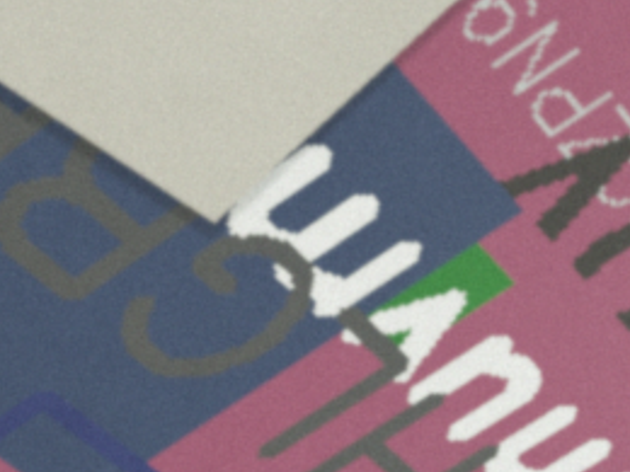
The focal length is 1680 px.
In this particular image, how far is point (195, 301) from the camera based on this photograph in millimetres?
219

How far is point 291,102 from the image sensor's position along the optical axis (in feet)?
0.65

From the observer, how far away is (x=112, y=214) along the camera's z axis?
20.8 centimetres

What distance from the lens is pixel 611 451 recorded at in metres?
0.26
